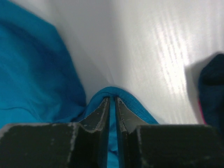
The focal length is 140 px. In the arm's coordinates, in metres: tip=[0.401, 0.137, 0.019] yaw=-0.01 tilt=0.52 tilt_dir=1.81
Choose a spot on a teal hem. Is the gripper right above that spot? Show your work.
Teal hem: pixel (133, 101)
Going straight down, the gripper lands at: (112, 98)
Error right in the picture ≈ 0.024 m
Error up in the picture ≈ -0.004 m
Picture right, in the arm's axes = (cos(yaw), sin(yaw)) = (cos(-0.01), sin(-0.01)) = (1.000, -0.010)
Picture up, in the arm's axes = (-sin(yaw), cos(yaw)) = (0.010, 1.000)
Move = error right × picture right + error up × picture up = 0.024 × (1.000, -0.010) + (-0.004) × (0.010, 1.000) = (0.024, -0.004) m
New position = tip + move = (0.401, 0.137) + (0.024, -0.004) = (0.425, 0.133) m
Length of the move = √(0.024² + (-0.004)²) = 0.024 m
Lined up (within 0.02 m)? 0.024 ≥ 0.02, so no
